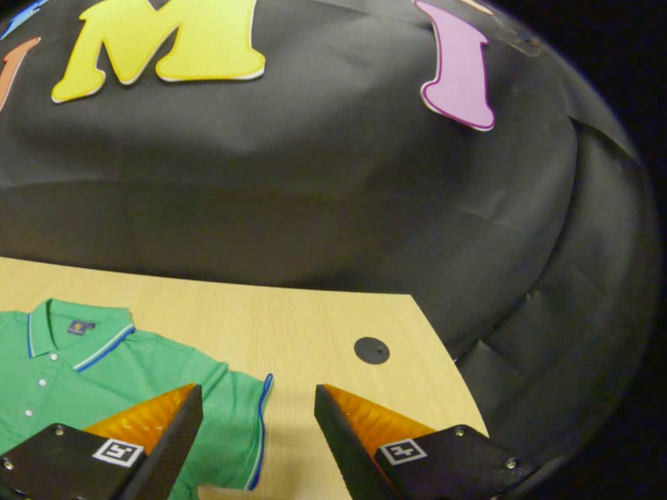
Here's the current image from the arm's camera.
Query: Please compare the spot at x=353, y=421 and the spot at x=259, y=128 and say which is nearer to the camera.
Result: the spot at x=353, y=421
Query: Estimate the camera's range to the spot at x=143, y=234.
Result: 13.7 in
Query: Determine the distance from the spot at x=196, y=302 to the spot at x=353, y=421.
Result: 13.5 in
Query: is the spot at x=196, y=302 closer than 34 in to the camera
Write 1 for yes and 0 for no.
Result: 1
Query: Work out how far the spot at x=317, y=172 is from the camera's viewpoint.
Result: 14.4 in
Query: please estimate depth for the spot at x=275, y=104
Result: 12.0 in
